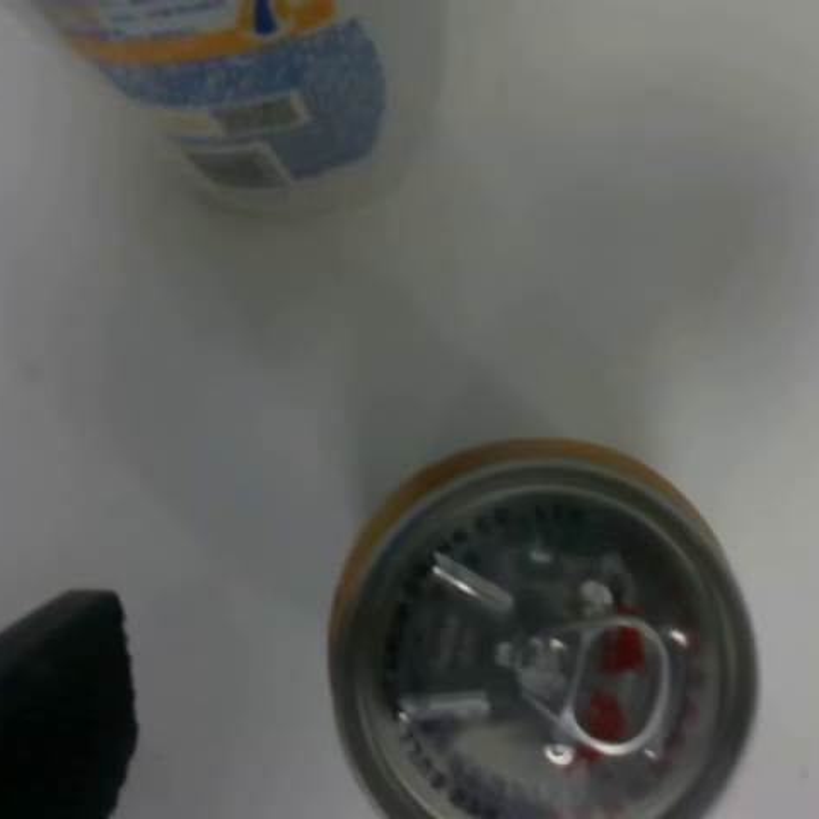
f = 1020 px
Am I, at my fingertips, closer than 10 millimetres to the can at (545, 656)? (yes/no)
no
